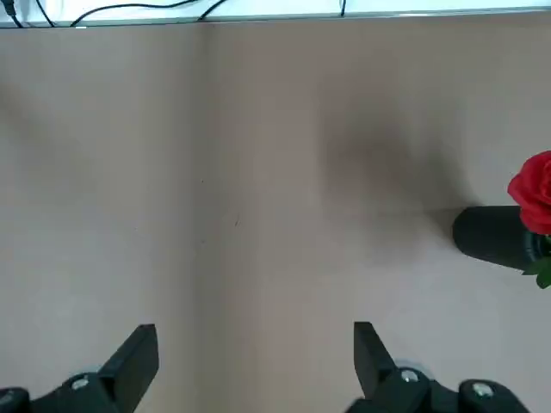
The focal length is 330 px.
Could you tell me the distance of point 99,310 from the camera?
24.67 inches

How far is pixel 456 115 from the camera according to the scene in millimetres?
626

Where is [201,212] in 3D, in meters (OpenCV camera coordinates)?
(-0.142, 0.009, 0.628)

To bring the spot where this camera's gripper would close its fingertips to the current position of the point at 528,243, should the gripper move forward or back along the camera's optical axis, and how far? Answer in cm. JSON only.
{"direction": "forward", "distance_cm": 27.8}

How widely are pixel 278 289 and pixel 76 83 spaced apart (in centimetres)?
55.0

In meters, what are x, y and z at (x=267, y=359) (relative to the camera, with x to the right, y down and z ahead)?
(-0.018, 0.285, 0.625)

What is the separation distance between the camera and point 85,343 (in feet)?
2.05

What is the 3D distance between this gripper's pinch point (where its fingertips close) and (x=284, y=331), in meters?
0.50

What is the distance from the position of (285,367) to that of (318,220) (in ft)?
0.93

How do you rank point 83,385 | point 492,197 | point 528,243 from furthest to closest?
1. point 492,197
2. point 528,243
3. point 83,385

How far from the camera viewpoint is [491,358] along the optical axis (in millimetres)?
622

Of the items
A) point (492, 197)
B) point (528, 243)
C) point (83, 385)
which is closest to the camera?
point (83, 385)

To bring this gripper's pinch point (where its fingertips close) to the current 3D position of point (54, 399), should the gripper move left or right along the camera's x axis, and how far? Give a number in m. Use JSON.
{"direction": "left", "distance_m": 0.052}

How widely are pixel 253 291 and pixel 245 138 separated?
28.7 centimetres

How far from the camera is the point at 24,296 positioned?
0.63m

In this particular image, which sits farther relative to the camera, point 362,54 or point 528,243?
point 362,54

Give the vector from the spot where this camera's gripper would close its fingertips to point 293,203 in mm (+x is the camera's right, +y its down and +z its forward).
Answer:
(39, -63, 471)

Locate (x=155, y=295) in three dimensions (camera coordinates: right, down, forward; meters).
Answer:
(-0.229, 0.165, 0.626)

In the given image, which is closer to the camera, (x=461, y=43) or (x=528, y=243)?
(x=528, y=243)

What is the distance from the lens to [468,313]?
623 millimetres

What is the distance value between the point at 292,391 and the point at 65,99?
0.70 meters

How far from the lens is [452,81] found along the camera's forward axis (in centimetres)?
62.7

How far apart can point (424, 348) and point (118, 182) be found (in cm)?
65.8

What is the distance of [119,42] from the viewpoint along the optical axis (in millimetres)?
633

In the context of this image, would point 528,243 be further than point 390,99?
No

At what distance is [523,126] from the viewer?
0.62 m

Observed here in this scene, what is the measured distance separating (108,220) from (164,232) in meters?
0.11
